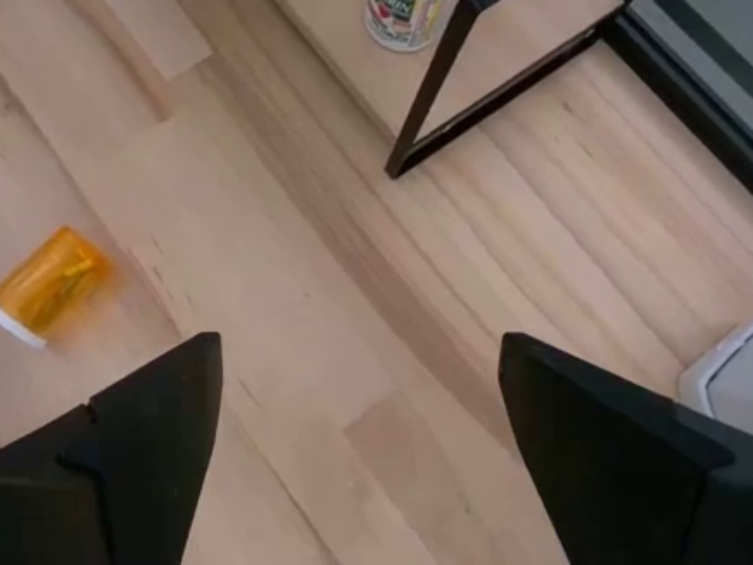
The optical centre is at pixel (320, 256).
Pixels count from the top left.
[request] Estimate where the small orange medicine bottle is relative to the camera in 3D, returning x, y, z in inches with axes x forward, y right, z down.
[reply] (13.3, -6.0, 0.4)
